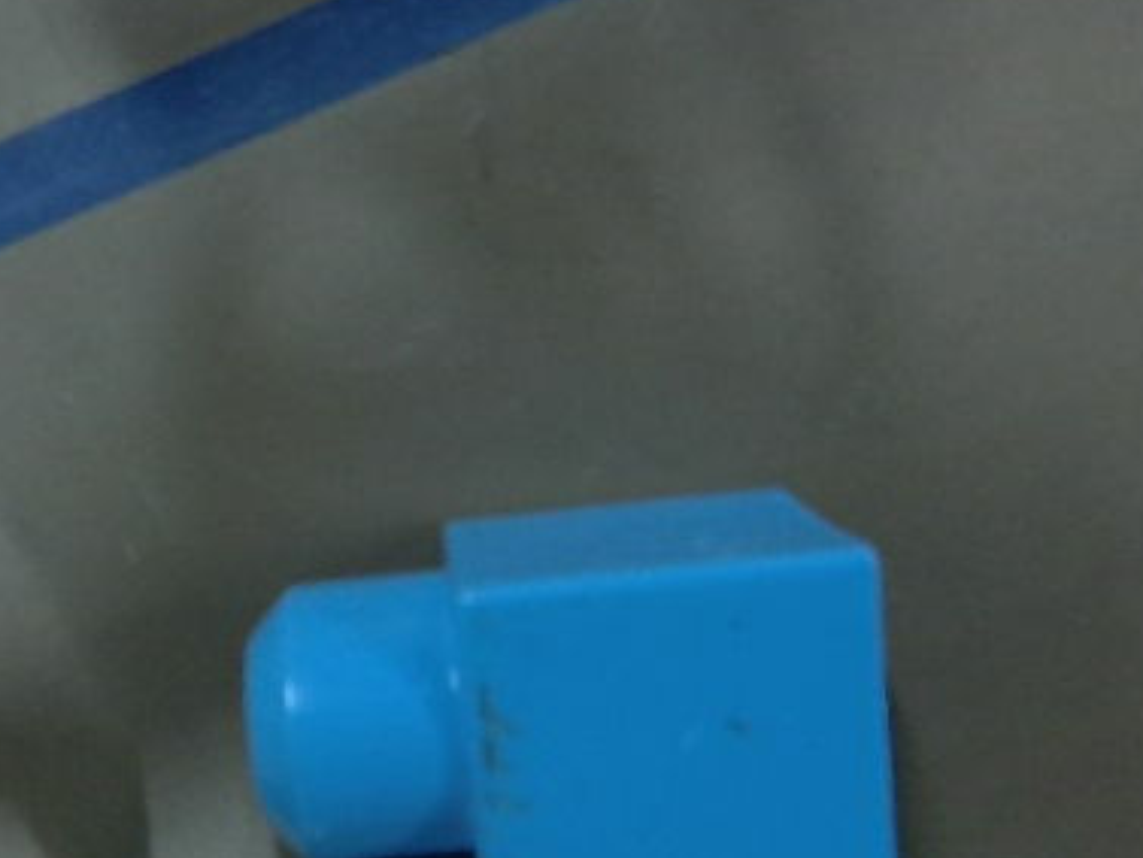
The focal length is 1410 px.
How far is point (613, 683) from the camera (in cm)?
12.3
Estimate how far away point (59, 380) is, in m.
0.15
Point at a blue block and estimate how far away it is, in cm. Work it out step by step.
Pixel: (626, 707)
Opposite edges: (286, 835), (891, 801)
Span in the image = sqrt((891 - 286)**2 + (835 - 801)**2) = 606 px
Actual span ~ 5.5 cm
Distance from the camera = focal length * actual span / span in the image = 1410 * 5.5 / 606 = 12.8 cm
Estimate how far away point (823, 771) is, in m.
0.12
